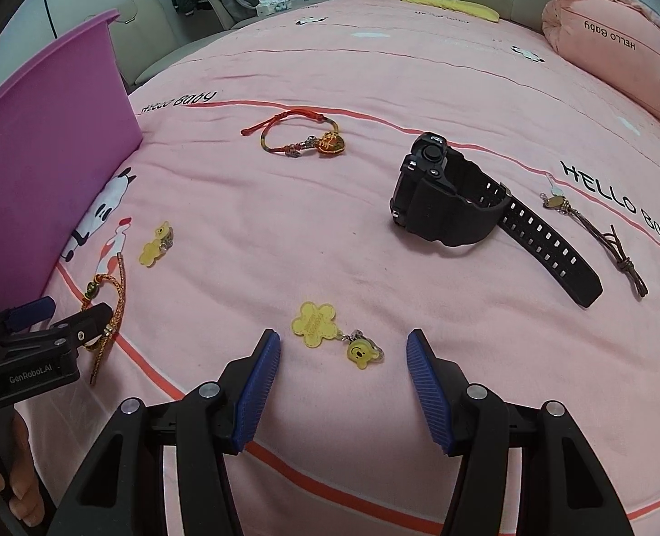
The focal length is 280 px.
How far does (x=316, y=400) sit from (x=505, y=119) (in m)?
0.297

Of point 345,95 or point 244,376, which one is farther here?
point 345,95

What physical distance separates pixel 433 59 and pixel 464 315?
404 mm

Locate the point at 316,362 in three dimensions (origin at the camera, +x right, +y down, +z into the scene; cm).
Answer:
(-0.6, 4.0, 11.5)

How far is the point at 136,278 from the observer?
0.152 meters

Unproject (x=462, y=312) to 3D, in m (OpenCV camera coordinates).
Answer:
(0.062, 0.021, 0.119)

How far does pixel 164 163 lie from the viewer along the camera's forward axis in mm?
217

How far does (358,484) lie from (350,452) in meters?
0.015

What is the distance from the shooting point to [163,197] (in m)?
0.190

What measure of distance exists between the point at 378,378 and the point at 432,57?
0.451 metres

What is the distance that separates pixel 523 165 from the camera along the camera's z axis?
17.6 cm

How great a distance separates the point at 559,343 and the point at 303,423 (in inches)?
5.06

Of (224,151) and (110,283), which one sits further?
(224,151)

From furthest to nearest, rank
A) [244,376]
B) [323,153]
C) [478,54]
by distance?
1. [478,54]
2. [323,153]
3. [244,376]

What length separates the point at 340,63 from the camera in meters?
0.311

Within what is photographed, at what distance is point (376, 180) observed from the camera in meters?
0.174

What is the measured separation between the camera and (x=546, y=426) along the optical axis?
5.1cm

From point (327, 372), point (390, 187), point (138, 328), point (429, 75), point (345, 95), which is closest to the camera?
point (327, 372)

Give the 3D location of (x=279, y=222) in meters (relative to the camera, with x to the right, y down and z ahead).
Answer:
(-0.030, -0.026, 0.160)

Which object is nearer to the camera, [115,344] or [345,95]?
[115,344]

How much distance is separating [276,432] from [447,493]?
75 millimetres

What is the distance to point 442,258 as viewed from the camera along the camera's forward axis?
0.448ft

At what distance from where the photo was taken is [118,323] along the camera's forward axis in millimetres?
136
